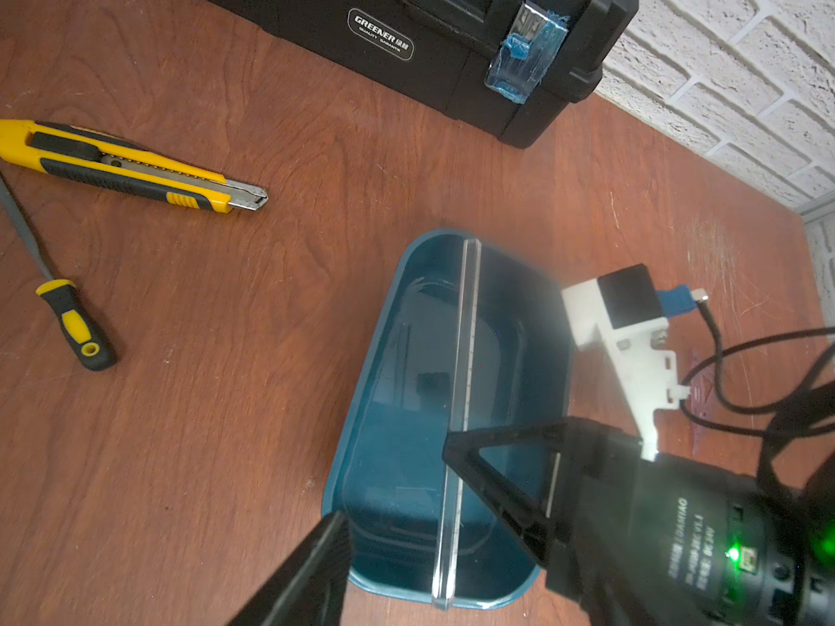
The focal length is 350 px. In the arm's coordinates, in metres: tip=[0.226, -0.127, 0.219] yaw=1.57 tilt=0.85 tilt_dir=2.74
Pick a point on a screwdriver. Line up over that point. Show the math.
Screwdriver: at (77, 329)
Going straight down, the gripper lands at: (362, 461)
Gap right in the image ~ -0.184 m
Gap up in the image ~ 0.080 m
Image right, in the arm's axes = (cos(yaw), sin(yaw)) = (cos(1.57), sin(1.57)) = (0.001, 1.000)
Image up, in the arm's axes = (-sin(yaw), cos(yaw)) = (-1.000, 0.001)
Move = gap right * image right + gap up * image up = -0.184 * (0.001, 1.000) + 0.080 * (-1.000, 0.001) = (-0.080, -0.184) m
New position = tip + move = (0.226, -0.127) + (-0.080, -0.184) = (0.146, -0.311) m
Distance to move = sqrt((-0.080)**2 + (-0.184)**2) = 0.201 m
Lined up before the move (within 0.02 m)? 0.201 >= 0.02, so no
